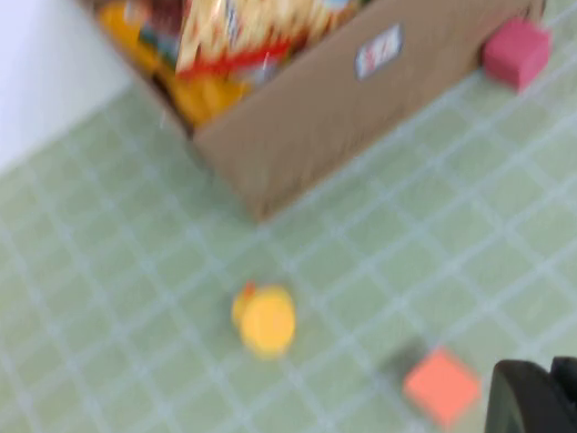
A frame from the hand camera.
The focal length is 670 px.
Please determine how far apart the point at (38, 283) and the orange cube @ (439, 385) are. I need it in centimetres. 34.1
